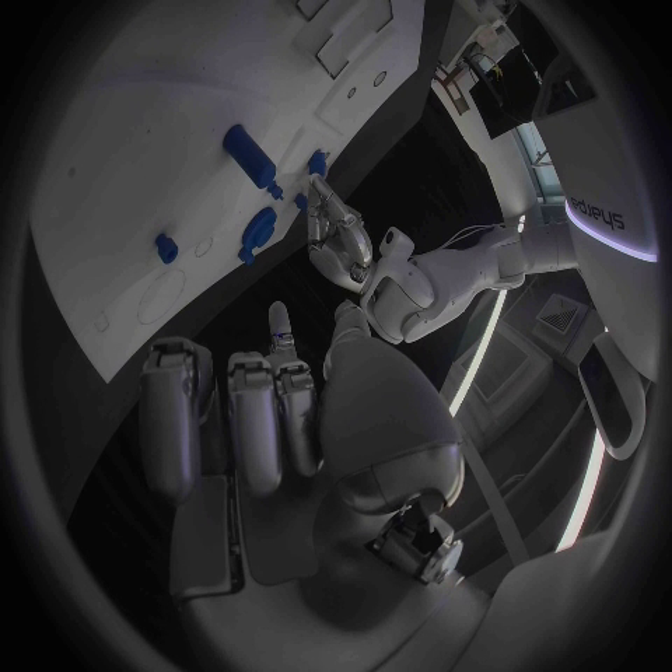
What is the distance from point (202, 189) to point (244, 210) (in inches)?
3.95

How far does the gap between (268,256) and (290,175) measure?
0.731ft

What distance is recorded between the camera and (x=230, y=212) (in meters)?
0.147

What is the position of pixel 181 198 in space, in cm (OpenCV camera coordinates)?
(-9.5, -7.0, 8.4)

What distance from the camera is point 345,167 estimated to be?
1.221ft

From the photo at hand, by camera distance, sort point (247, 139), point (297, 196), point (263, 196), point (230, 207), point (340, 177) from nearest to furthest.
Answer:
point (247, 139)
point (230, 207)
point (263, 196)
point (297, 196)
point (340, 177)

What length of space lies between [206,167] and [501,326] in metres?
2.890

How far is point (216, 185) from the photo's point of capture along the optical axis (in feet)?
0.346

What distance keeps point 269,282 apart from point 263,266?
30.1 cm

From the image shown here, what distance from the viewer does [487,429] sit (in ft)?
5.672

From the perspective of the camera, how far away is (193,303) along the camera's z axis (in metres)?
0.231

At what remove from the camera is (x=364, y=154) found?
1.321ft

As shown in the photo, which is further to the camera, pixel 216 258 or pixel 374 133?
pixel 374 133

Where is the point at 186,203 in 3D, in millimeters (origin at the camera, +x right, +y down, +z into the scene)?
(-97, -71, 92)

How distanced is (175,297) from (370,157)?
572mm

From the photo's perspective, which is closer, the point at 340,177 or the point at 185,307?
the point at 185,307

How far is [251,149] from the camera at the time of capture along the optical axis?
0.281 feet

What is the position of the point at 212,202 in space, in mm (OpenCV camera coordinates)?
(-93, -83, 115)

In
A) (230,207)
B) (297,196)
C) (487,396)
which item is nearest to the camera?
(230,207)

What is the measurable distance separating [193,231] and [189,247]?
0.57 inches

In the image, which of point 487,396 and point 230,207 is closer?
point 230,207

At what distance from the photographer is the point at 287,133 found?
14.2 cm

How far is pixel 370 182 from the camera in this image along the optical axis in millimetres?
689
